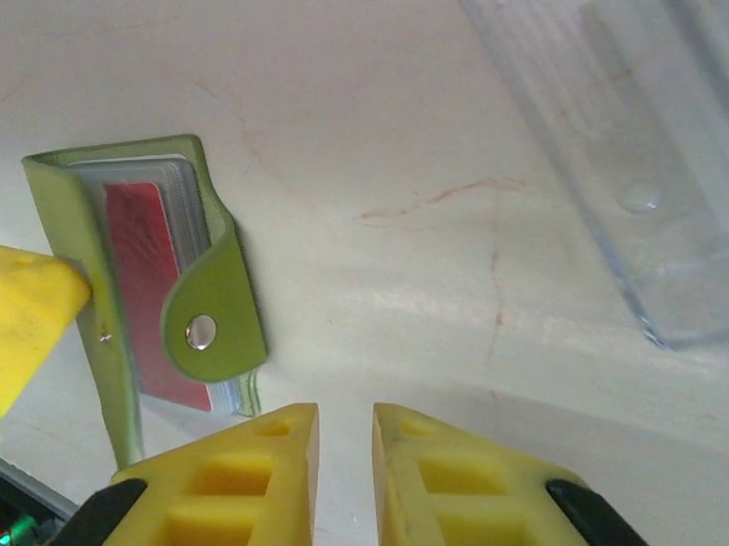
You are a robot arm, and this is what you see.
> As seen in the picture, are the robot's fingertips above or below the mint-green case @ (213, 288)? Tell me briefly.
In the picture, the robot's fingertips are below the mint-green case @ (213, 288).
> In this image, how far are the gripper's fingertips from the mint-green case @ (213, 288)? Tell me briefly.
2.8 inches away.
